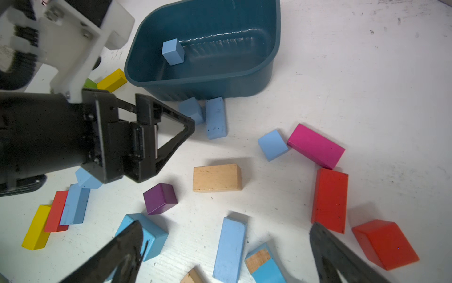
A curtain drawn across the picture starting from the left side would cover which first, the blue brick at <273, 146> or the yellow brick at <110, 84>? the yellow brick
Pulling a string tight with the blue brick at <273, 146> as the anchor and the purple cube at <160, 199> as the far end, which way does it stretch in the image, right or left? left
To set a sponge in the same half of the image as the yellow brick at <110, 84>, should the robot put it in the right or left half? left
